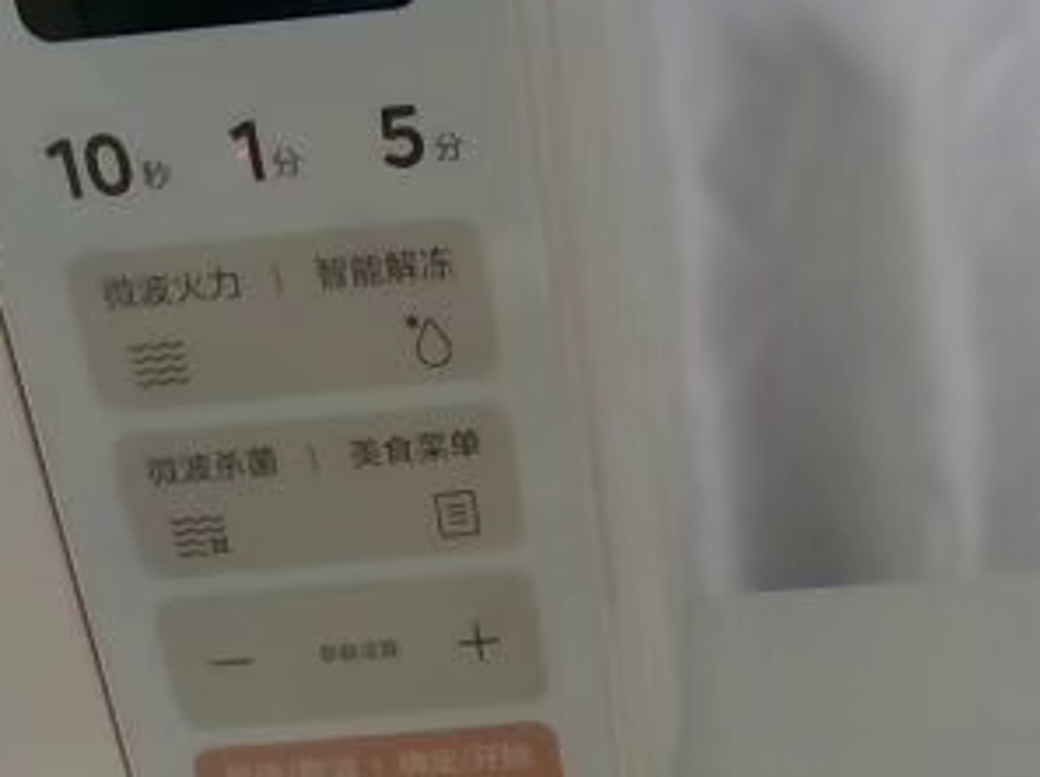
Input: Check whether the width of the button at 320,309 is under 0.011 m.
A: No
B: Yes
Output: A
